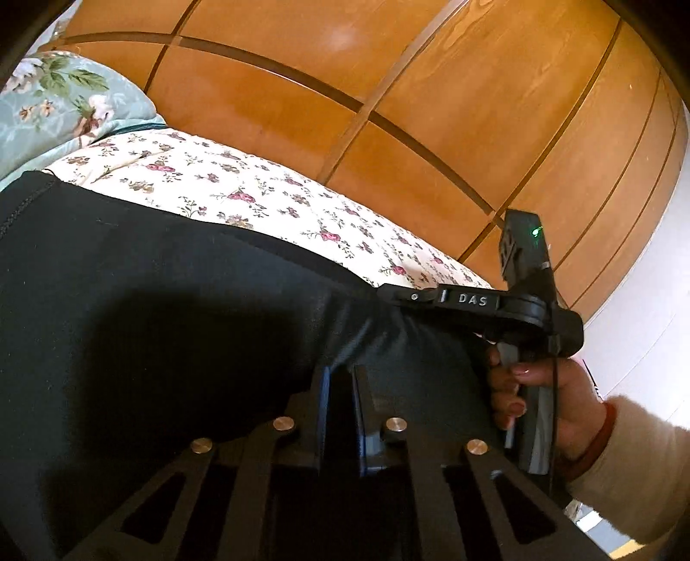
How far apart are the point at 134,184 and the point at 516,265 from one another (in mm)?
307

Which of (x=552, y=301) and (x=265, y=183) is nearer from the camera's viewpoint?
(x=552, y=301)

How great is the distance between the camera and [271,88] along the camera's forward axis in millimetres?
314

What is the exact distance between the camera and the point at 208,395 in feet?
0.301

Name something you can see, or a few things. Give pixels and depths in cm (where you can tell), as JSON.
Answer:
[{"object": "wooden panelled wardrobe", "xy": [389, 86], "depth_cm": 33.5}, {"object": "black pants", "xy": [152, 302], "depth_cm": 9.4}, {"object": "pale green floral pillow", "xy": [51, 98]}, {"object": "floral bedsheet", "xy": [258, 189], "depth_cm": 26.1}]

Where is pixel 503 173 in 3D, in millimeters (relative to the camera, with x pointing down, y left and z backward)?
(-282, -359, -458)

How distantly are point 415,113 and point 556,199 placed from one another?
1.549ft

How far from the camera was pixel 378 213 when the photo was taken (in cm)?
49.9

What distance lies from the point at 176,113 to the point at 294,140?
0.723 ft

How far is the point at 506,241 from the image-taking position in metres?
0.190

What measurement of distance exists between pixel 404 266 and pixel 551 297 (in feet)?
0.672

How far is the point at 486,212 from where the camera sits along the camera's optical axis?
524 mm

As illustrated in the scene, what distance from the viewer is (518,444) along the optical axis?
148 millimetres

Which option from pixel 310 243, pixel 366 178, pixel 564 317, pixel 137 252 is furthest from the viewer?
pixel 366 178

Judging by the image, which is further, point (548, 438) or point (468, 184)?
point (468, 184)

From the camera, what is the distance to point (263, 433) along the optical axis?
0.229 feet

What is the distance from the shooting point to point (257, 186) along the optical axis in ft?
0.868

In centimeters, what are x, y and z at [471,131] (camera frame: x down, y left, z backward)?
(-33.0, -25.4, -39.5)
